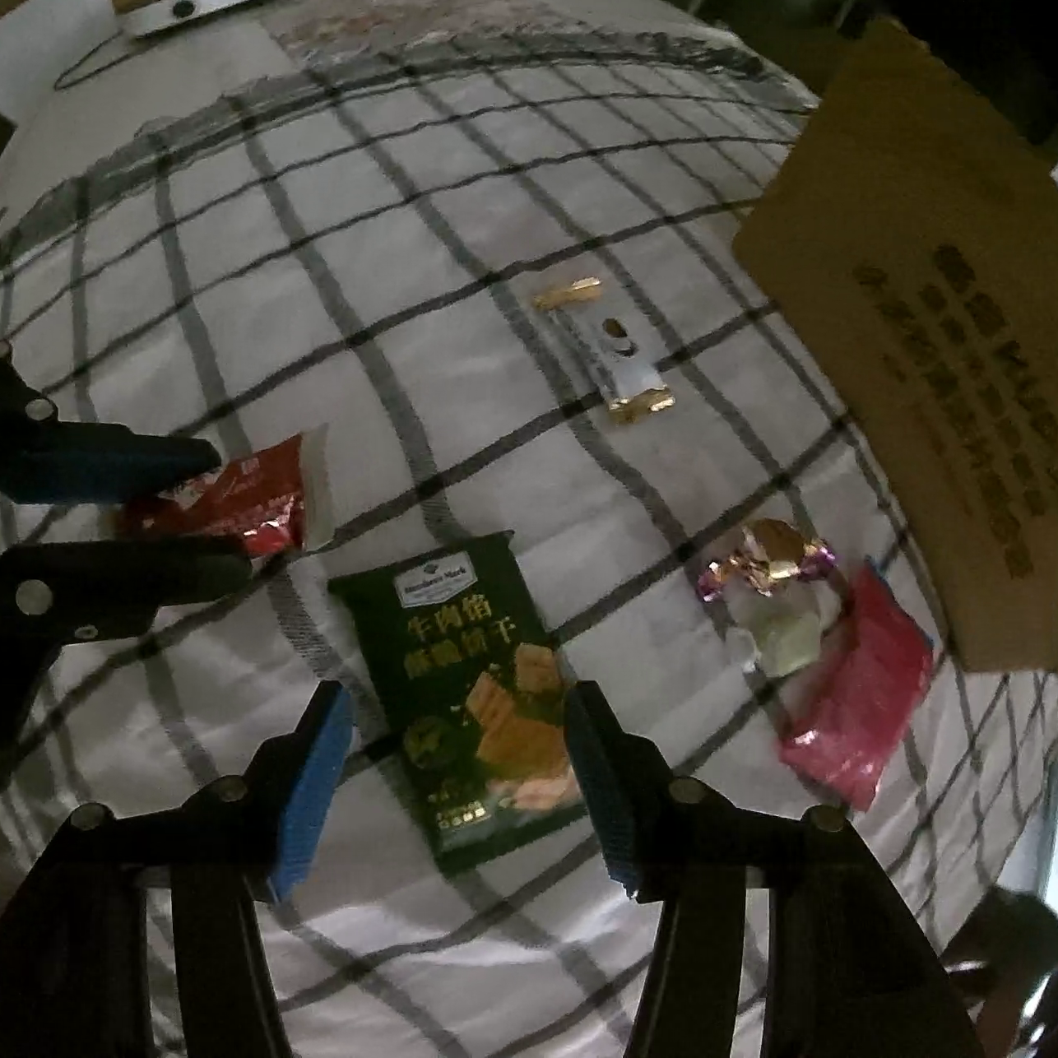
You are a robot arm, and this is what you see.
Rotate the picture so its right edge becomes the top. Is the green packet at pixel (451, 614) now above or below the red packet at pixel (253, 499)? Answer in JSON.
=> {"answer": "above"}
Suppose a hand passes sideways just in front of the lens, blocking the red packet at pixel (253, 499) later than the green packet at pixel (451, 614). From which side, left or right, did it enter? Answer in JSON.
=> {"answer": "right"}
